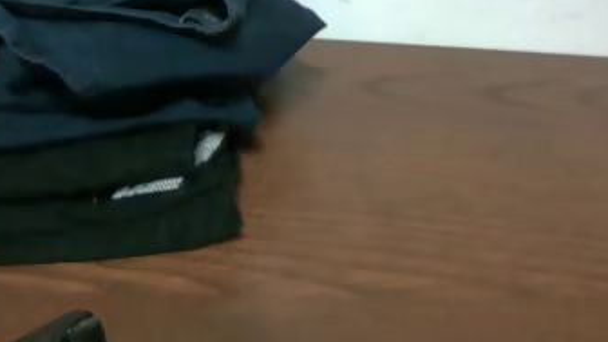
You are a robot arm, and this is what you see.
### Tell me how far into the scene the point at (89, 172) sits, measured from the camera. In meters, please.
0.353 m

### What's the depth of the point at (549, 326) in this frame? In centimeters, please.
30.7 cm

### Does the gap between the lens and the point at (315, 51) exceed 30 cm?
yes

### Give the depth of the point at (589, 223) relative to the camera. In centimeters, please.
37.6 cm

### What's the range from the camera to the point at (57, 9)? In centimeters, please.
33.7 cm

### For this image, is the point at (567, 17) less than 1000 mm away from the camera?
yes

